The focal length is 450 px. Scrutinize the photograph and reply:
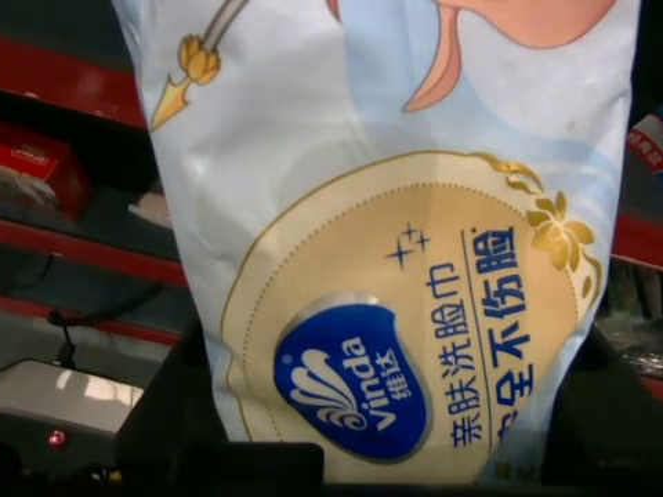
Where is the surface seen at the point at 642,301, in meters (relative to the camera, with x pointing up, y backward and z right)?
(-0.094, -0.777, 0.547)

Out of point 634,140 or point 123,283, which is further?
point 123,283

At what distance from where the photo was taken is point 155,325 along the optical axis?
104.5 centimetres

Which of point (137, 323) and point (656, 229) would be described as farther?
point (137, 323)

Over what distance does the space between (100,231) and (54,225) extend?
0.068 m

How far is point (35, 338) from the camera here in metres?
1.071

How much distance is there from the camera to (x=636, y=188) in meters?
0.383

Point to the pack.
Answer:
[412,262]

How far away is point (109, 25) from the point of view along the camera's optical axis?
0.340 m

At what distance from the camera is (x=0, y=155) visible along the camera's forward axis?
60.1 centimetres

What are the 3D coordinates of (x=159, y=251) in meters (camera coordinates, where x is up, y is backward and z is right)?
(-0.006, -0.713, -0.270)

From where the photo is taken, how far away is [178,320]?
104.9 centimetres

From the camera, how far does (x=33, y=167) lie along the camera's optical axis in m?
0.604

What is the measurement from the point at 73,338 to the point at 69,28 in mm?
944

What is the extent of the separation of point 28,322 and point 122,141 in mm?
688

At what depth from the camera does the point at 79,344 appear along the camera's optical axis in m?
1.089

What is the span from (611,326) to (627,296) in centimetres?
7.5
